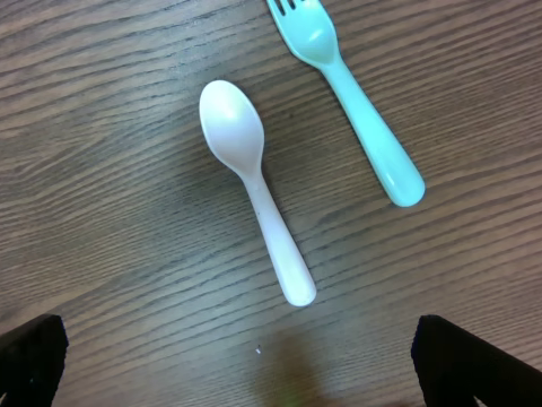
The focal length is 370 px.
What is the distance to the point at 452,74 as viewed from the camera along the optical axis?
0.22 metres

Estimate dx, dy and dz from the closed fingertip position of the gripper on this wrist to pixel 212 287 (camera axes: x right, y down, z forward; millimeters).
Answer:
(-31, 24, 158)

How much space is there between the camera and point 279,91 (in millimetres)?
211

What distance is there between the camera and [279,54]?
0.670ft

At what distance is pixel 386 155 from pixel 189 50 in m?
0.13

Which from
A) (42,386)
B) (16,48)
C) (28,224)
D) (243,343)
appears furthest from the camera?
(243,343)

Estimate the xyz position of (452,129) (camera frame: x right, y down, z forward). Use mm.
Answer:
(109, -45, 232)

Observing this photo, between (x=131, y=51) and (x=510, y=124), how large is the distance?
22.8cm

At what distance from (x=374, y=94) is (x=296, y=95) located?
0.04 metres

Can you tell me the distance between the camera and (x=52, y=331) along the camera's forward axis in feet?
0.28

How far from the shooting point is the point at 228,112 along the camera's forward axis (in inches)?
7.78

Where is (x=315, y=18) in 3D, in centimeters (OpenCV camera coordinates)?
(2.3, -9.5, 19.1)

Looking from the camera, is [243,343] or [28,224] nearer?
[28,224]

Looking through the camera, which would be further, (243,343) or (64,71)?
(243,343)

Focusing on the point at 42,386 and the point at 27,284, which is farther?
the point at 27,284

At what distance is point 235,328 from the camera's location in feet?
0.88

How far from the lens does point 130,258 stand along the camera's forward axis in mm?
237

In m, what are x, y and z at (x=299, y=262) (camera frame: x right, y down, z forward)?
(0.018, 0.039, 0.247)

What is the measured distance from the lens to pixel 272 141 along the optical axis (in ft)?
0.73

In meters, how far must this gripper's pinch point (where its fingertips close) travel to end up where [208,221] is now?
0.14

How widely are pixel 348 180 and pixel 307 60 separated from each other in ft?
0.25

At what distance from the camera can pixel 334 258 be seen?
255mm

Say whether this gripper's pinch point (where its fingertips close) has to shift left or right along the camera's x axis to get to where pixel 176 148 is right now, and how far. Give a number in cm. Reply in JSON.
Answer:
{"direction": "left", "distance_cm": 4.7}

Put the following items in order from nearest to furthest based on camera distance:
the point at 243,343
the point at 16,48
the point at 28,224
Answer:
the point at 16,48 → the point at 28,224 → the point at 243,343

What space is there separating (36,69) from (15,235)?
10.7 centimetres

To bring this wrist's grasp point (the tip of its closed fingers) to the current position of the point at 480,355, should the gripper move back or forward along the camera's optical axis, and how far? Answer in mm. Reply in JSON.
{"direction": "back", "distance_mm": 20}

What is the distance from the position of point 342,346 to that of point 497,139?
17.6 cm
